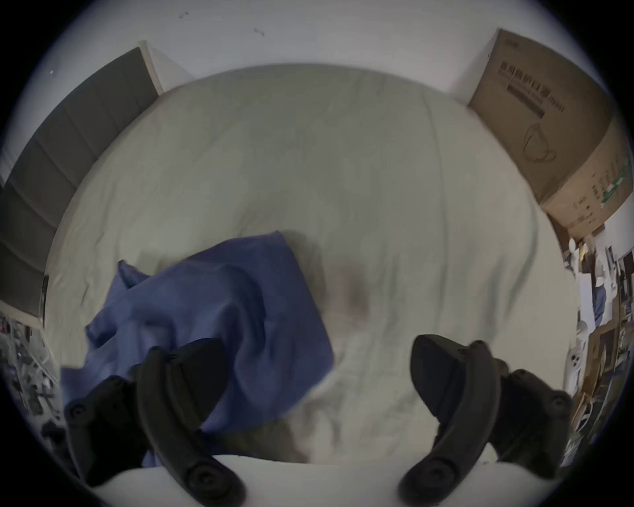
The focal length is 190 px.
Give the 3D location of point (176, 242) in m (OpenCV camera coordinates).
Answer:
(-0.146, -0.012, 0.162)

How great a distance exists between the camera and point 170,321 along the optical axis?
0.334 ft

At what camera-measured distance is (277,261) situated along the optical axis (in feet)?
0.445

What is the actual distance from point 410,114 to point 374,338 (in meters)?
0.415

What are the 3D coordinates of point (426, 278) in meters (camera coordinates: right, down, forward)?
(0.103, 0.023, 0.156)

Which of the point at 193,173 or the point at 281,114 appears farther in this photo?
the point at 281,114

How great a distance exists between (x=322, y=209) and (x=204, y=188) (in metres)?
0.143

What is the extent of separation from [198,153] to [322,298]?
0.261m

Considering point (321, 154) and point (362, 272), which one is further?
point (321, 154)

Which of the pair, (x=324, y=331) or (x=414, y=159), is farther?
(x=414, y=159)

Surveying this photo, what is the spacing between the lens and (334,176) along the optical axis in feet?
0.648

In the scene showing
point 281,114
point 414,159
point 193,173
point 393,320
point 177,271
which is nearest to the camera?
point 177,271

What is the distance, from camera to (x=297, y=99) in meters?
0.280

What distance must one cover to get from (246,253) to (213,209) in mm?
84

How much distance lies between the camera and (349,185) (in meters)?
0.193

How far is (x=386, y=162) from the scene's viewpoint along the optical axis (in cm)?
21.4

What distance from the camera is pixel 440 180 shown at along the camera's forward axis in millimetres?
210

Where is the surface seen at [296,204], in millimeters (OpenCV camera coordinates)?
(-20, -49, 181)

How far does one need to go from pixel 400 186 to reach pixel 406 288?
0.392 ft

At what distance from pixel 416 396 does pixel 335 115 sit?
1.261 feet

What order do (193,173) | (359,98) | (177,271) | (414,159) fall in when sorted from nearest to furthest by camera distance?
(177,271) < (193,173) < (414,159) < (359,98)

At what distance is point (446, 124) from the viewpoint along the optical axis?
11.64 inches

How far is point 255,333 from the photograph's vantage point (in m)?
0.110
